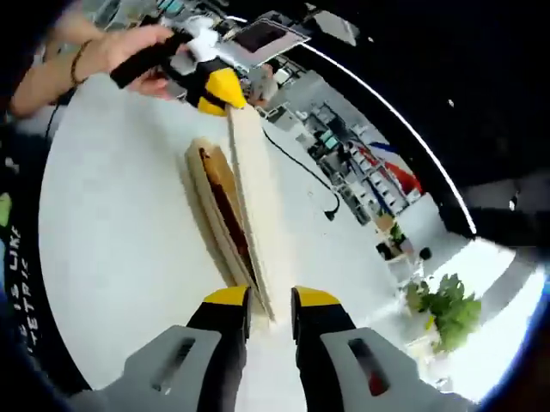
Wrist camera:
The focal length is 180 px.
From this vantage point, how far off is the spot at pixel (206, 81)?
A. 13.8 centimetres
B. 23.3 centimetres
A

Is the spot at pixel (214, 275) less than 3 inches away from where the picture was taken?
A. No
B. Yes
A

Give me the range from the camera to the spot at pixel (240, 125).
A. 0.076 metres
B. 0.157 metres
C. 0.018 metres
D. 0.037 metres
B

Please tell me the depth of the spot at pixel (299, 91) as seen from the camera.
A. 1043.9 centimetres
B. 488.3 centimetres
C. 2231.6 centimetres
B

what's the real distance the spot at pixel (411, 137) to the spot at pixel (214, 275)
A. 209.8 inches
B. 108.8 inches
A

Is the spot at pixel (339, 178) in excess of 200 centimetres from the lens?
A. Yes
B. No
A

